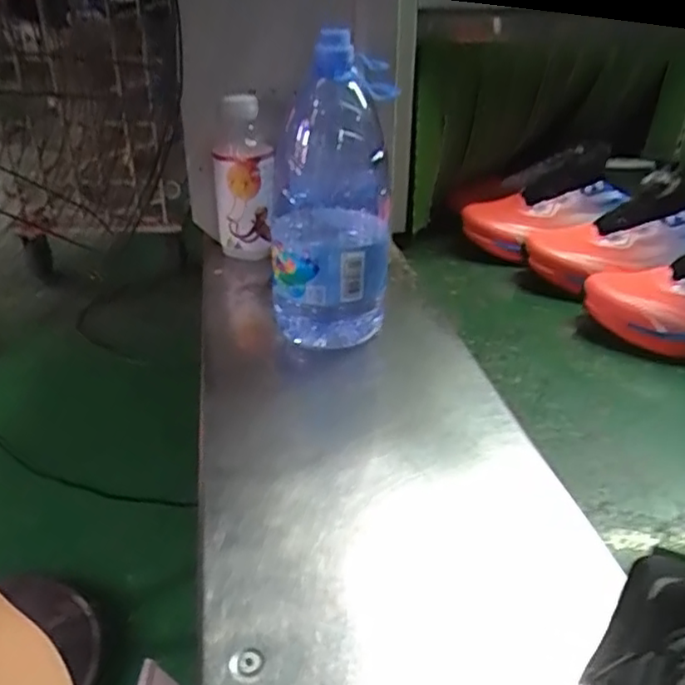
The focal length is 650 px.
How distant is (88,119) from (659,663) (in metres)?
2.284

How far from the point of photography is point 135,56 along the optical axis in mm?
1980

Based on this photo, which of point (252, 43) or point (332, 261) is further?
point (252, 43)

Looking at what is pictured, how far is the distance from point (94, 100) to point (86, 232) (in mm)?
426

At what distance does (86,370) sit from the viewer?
1884 millimetres

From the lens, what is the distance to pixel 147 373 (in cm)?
183.8

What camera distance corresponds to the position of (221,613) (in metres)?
0.351

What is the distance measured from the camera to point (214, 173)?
28.26 inches

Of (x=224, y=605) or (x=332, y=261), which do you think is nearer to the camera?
(x=224, y=605)

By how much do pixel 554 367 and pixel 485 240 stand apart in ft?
0.763

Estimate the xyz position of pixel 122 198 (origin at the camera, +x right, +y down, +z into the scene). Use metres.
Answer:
(-0.711, -0.466, 2.118)

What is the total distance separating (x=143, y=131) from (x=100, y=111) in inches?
6.98

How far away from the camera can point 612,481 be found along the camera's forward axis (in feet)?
1.594

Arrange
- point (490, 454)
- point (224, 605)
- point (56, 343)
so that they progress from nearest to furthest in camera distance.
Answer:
point (224, 605), point (490, 454), point (56, 343)

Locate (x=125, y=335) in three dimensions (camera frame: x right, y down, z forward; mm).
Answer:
(-649, -21, 1955)

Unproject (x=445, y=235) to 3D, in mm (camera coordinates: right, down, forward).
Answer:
(132, -137, 841)

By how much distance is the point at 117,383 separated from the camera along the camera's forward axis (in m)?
1.851

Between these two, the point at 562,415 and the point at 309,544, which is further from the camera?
the point at 562,415

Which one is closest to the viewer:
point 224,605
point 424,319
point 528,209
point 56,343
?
point 224,605

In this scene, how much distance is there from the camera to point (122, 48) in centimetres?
202.7

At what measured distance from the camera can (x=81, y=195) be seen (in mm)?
2187

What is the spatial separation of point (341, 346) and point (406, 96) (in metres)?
0.306

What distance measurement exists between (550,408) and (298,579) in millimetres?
285
